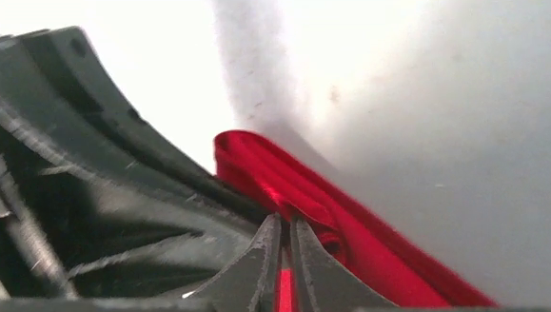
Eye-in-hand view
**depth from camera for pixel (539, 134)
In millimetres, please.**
The camera is 76 mm from pixel (539, 134).

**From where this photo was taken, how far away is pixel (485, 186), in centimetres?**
That's 8.8 cm.

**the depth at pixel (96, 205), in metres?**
Somewhere near 0.148 m.

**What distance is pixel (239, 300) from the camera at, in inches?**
Maybe 3.0 in.

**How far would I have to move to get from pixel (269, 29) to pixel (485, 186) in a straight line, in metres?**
That's roughly 0.100 m.

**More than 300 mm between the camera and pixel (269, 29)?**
no

